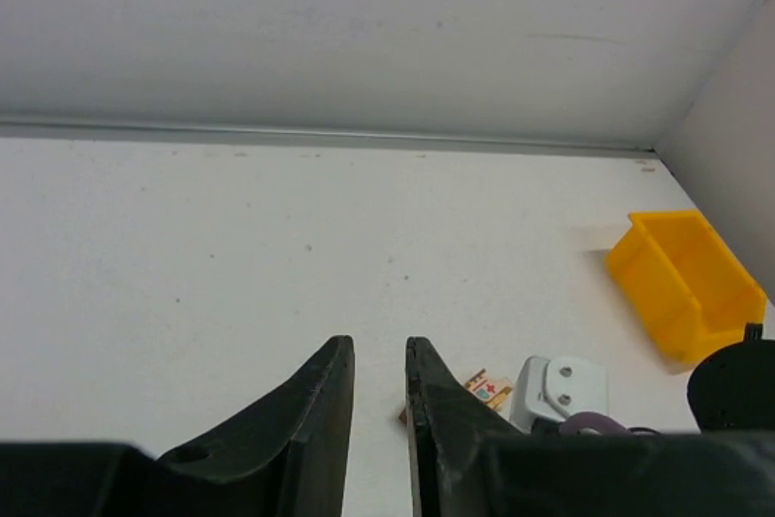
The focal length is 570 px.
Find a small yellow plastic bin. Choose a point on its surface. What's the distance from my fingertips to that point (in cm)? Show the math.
Where the fingertips would meet: pixel (377, 347), depth ≈ 14.9 cm
Small yellow plastic bin: pixel (699, 269), depth ≈ 68.1 cm
Forward = object depth − fingertip depth = 68.1 − 14.9 = 53.2 cm
Right of the fingertips ≈ 37.0 cm
Down from the fingertips ≈ -3.6 cm
Distance = √(forward² + right² + down²) = √(53.2² + 37.0² + (-3.6)²) = 64.9 cm
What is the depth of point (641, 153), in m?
0.895
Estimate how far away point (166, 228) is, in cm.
53.4
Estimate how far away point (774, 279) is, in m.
0.784
